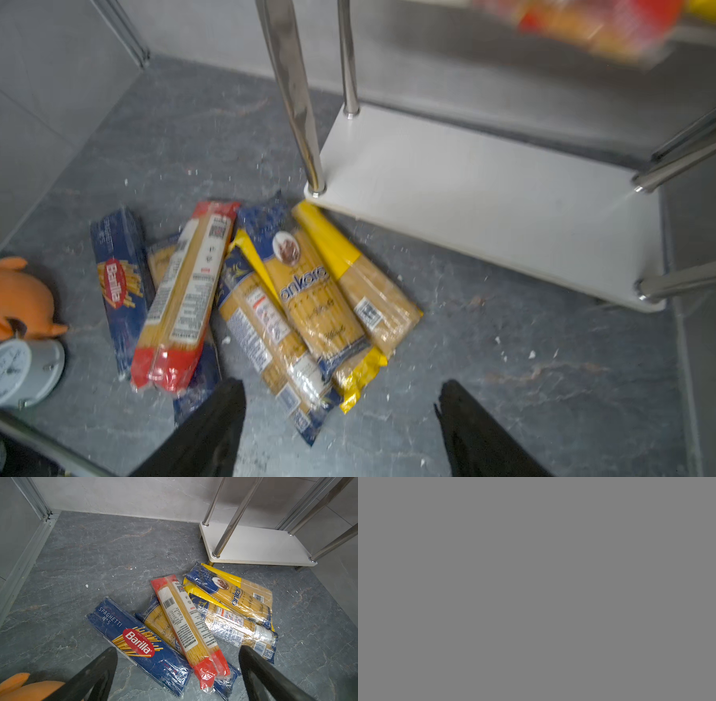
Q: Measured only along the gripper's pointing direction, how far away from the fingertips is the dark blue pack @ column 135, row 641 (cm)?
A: About 13.0 cm, forward only.
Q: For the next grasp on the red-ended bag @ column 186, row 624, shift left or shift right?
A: Confirmed: right.
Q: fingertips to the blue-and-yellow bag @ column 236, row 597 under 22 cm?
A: no
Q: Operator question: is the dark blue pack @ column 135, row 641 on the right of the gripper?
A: no
